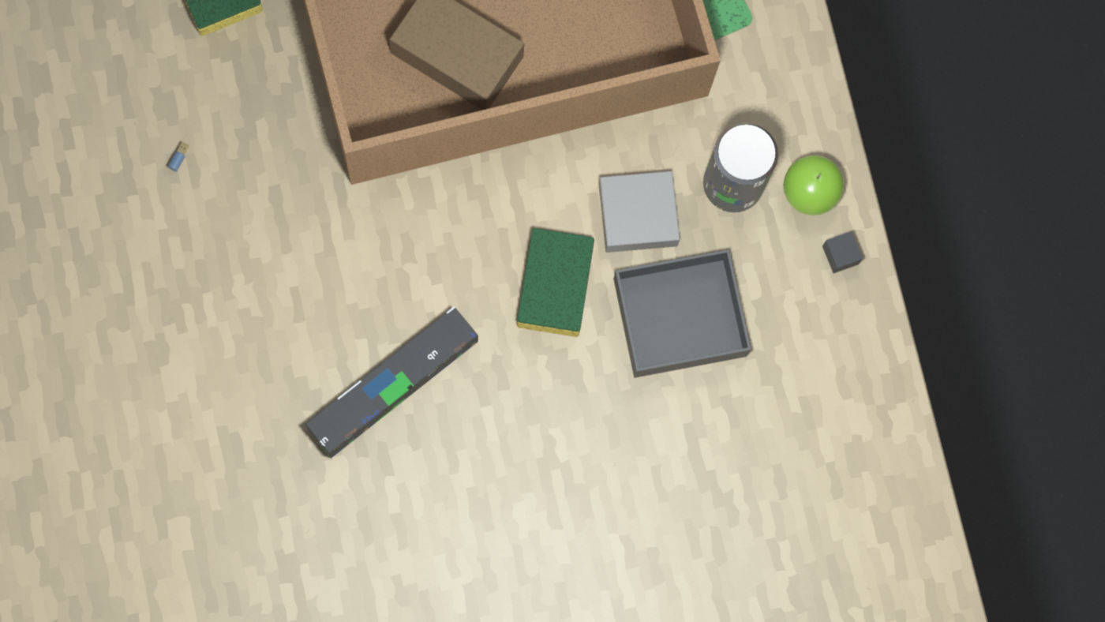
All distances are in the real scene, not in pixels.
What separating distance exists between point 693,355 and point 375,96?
1.455 ft

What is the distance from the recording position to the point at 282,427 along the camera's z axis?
229.9 centimetres

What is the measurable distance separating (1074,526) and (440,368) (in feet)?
3.56

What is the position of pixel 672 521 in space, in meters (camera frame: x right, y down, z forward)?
(0.125, 0.220, 2.293)

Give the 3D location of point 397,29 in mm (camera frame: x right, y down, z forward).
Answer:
(-166, -300, 2343)

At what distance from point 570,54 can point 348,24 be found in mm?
244

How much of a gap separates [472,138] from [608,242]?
0.595 ft

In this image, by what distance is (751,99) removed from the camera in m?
2.39

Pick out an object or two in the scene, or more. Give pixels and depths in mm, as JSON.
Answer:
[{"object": "block", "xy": [842, 252], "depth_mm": 2334}, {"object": "can", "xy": [739, 167], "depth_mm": 2250}]

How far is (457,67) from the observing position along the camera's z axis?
2.34m

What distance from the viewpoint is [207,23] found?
2360 millimetres

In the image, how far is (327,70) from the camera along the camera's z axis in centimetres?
225.8

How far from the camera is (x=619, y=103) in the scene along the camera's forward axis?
7.637ft

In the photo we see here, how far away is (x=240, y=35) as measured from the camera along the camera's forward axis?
2388 millimetres

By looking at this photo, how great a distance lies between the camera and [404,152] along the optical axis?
2294mm
